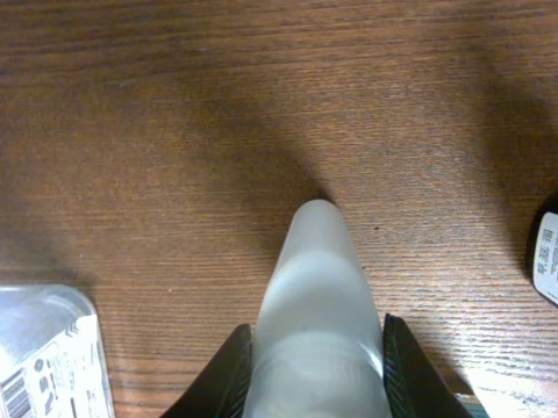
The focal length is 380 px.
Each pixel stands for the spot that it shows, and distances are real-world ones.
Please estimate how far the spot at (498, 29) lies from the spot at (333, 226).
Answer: 111 millimeters
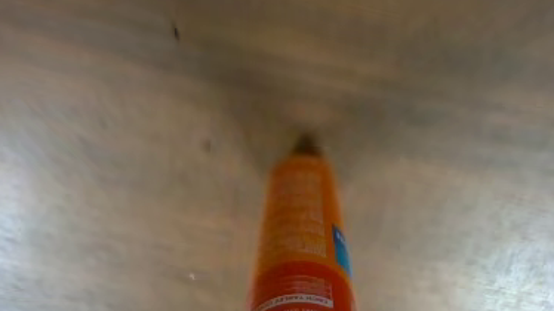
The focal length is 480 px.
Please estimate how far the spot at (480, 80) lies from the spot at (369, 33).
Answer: 45 millimeters
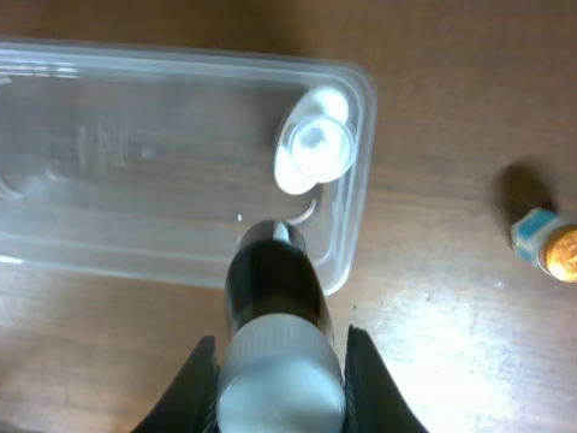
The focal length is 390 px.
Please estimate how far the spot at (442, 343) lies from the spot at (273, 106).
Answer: 256 millimeters
